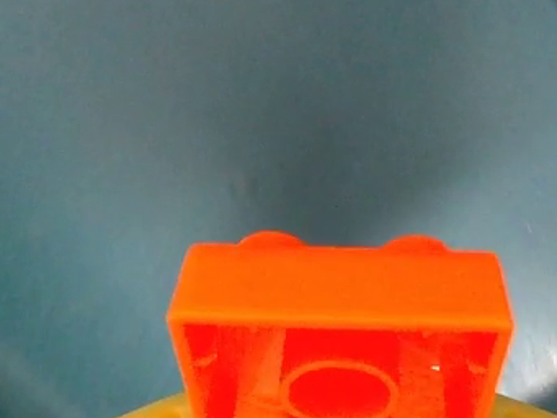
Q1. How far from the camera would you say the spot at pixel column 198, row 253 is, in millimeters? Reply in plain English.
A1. The spot at pixel column 198, row 253 appears at a camera distance of 63 millimeters.

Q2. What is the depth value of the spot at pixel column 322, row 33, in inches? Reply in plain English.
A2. From the viewpoint of this photo, the spot at pixel column 322, row 33 is 4.4 inches away.

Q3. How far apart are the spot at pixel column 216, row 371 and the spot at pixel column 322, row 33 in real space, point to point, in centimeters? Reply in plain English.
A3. The real-world distance between the spot at pixel column 216, row 371 and the spot at pixel column 322, row 33 is approximately 6.8 centimeters.

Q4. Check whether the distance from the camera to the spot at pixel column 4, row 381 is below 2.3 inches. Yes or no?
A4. No

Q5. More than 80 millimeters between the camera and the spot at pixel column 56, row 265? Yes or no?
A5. Yes

